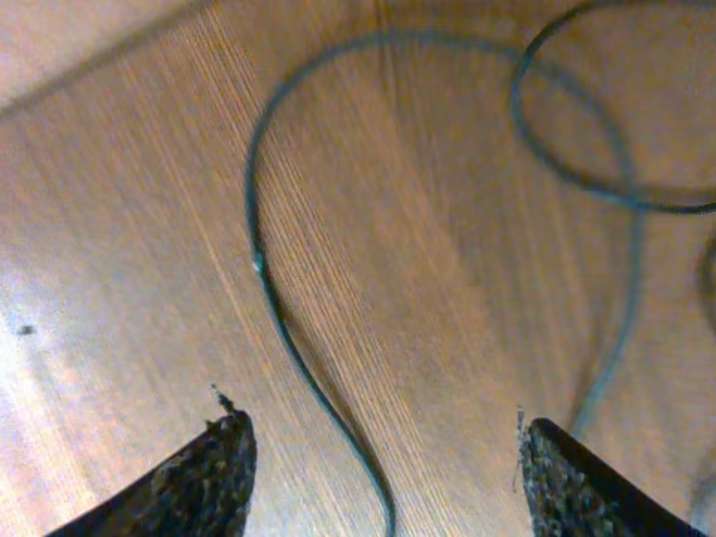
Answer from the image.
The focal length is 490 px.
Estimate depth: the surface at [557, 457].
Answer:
7.8 centimeters.
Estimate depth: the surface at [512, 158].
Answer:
19.4 centimeters.
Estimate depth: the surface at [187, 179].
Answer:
21.7 centimeters.
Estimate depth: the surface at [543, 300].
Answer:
19.5 centimeters.
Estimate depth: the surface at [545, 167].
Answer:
19.2 centimeters.
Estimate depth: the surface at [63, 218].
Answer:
22.8 centimeters.
